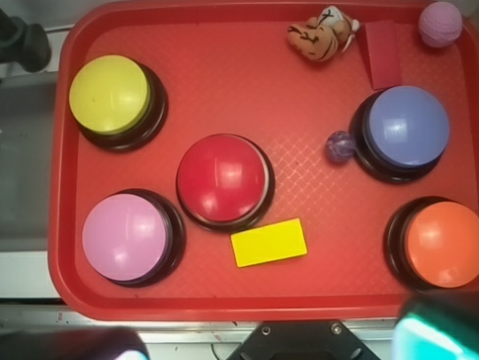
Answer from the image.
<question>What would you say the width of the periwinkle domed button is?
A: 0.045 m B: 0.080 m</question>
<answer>B</answer>
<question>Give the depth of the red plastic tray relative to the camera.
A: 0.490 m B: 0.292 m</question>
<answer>B</answer>
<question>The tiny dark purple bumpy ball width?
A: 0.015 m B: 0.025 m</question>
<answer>B</answer>
